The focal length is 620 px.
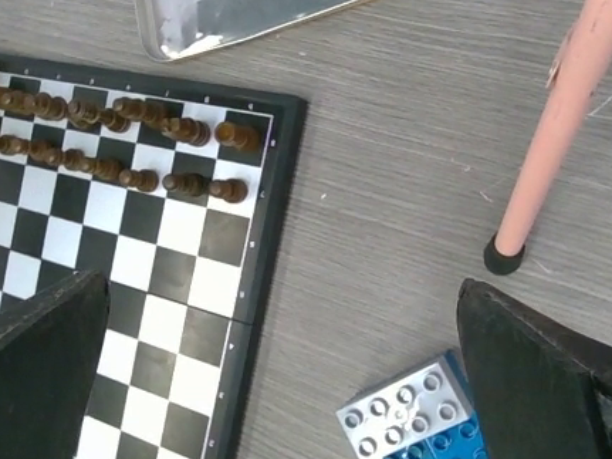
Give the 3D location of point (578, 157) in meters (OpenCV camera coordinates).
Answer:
(0.144, -0.038, 0.328)

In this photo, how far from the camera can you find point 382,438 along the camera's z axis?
0.322m

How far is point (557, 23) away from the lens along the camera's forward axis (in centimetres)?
33.2

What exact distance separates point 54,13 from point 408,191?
0.305m

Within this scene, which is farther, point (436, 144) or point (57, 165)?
point (57, 165)

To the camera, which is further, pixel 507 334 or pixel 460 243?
pixel 460 243

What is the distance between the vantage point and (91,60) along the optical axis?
1.462 feet

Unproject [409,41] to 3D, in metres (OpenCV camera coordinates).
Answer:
(0.061, -0.110, 0.361)

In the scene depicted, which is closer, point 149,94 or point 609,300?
point 609,300

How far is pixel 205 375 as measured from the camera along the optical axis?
389 millimetres

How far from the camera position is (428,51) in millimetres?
357

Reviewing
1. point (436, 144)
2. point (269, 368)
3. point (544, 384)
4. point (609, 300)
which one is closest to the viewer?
point (544, 384)

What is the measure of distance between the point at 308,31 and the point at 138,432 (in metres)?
0.283

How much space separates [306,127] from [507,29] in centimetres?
12.9

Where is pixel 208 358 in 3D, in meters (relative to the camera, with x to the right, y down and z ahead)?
(-0.062, 0.082, 0.388)

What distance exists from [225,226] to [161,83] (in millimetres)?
108

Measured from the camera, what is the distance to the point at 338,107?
37.6 centimetres

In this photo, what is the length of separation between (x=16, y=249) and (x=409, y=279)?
0.950 ft

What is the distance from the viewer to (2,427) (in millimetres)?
97

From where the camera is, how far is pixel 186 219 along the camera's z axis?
1.298 feet

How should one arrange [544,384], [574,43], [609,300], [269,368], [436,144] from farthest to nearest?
[269,368]
[436,144]
[609,300]
[574,43]
[544,384]

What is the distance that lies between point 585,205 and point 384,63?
0.139 m

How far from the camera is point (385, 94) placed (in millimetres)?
366
